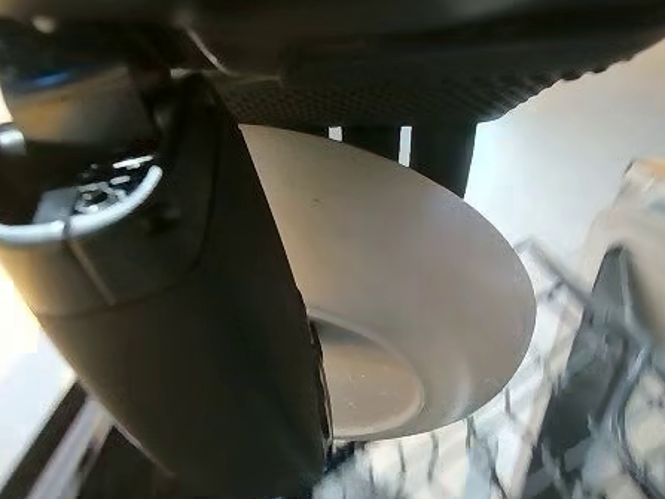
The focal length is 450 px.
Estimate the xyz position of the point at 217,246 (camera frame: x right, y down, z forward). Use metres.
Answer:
(-0.014, 0.000, 0.055)

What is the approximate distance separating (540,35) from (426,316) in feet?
0.24

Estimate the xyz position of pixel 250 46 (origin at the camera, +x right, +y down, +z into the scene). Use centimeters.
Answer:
(-1.0, -2.5, 5.9)

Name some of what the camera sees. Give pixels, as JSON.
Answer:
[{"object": "cream plate", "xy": [412, 298]}]

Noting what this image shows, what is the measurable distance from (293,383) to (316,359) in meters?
0.01

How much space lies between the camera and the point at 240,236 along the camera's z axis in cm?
6.0

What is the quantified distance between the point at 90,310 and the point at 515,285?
0.10 metres

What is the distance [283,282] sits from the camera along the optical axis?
0.07 meters

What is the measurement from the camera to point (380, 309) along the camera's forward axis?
4.47 inches

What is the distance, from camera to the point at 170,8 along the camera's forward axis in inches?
2.09

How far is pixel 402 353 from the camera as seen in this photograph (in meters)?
0.12

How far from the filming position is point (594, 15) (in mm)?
57

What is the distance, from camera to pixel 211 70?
0.06 meters

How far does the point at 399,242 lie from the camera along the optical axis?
110 millimetres

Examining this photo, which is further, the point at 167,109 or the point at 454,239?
the point at 454,239

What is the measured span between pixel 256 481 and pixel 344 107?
0.222 feet

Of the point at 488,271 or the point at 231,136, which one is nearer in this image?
the point at 231,136
